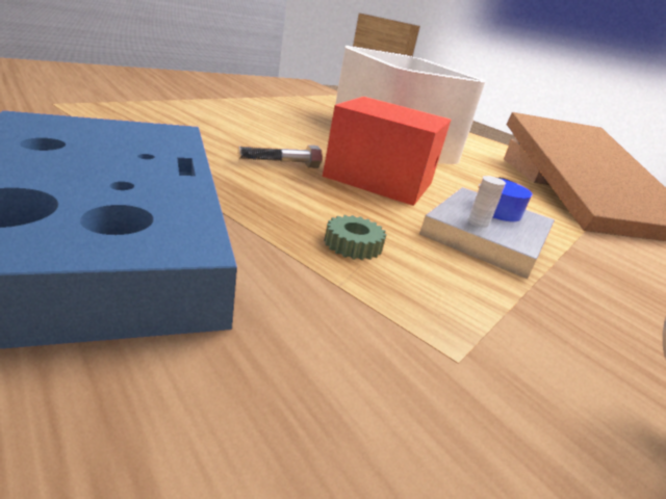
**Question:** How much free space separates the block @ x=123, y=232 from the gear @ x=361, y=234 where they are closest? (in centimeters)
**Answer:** 6

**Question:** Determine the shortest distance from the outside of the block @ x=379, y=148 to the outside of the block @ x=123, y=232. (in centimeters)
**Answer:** 9

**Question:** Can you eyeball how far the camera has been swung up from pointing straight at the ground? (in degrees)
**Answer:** 61

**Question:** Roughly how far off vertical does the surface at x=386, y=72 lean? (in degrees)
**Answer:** 0

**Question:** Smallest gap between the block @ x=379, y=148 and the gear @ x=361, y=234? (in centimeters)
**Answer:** 7

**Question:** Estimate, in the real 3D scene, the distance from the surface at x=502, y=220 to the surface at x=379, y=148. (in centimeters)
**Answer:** 10

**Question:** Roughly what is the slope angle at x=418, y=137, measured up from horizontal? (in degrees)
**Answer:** 90

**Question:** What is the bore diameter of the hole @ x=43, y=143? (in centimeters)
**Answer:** 2

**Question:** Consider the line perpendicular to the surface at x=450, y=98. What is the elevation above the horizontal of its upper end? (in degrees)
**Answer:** 0

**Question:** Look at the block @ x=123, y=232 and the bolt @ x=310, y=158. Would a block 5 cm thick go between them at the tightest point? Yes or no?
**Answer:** No.

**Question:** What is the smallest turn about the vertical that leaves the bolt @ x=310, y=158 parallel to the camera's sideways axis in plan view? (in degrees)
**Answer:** 21

